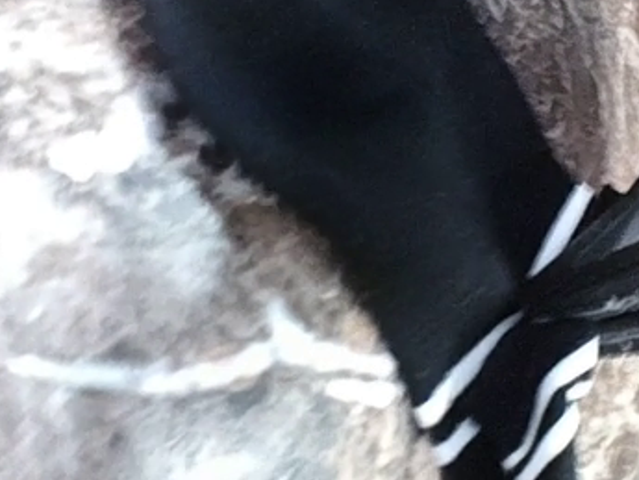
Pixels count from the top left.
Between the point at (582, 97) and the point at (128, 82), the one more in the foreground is the point at (128, 82).
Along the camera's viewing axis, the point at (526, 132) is 15 centimeters out.
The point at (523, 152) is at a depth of 14 centimeters.
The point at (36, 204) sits 9 centimeters from the camera.
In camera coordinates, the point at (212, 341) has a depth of 10 centimeters.
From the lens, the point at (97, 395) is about 9 centimeters away.
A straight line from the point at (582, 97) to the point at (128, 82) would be 13 centimeters long.
